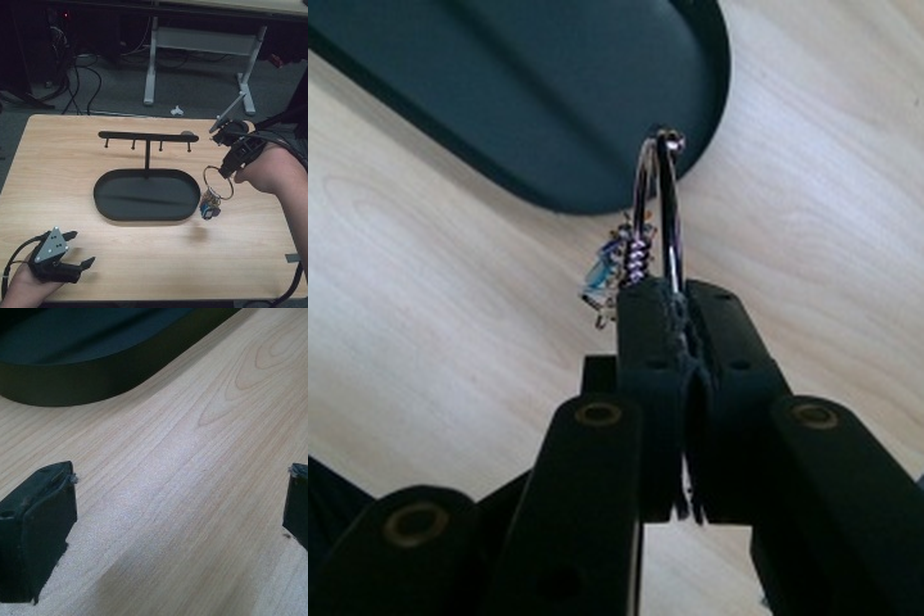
Query: How far is the black oval tray located at 509,90 from where the picture was taken, in meters? Leave out the unit.
Result: 0.312
Query: how far away is point 478,396 from the black oval tray located at 509,90
Measure in meters. Leave out the unit.
Result: 0.177
Query: Looking at this photo, what's the depth of point 445,330, in meters? Leave out the unit.
Result: 0.329
Query: What's the range from the camera to point 835,178, in meters? Leave out the unit.
Result: 0.331
Query: Is point 753,217 less than 0.25 m out from the lens? Reply YES or NO.
Result: NO
